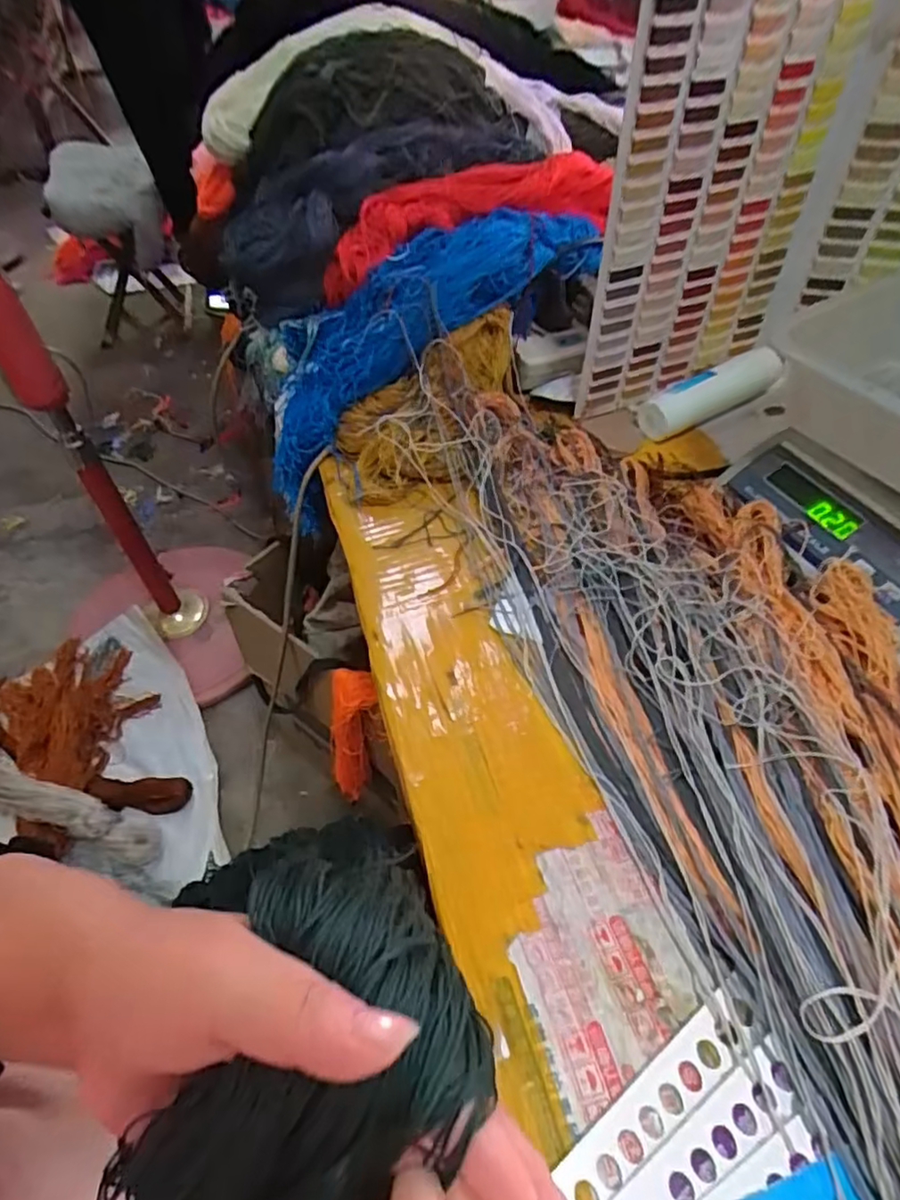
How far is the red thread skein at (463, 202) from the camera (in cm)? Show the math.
Opposite edges: (333, 254), (613, 178)
True span ≈ 29.0 cm
Span in the image = √((613 - 333)² + (254 - 178)²) = 290 px
Focal length ≈ 650 px
Distance = focal length · true span / span in the image = 650 · 29.0 / 290 = 65.0 cm
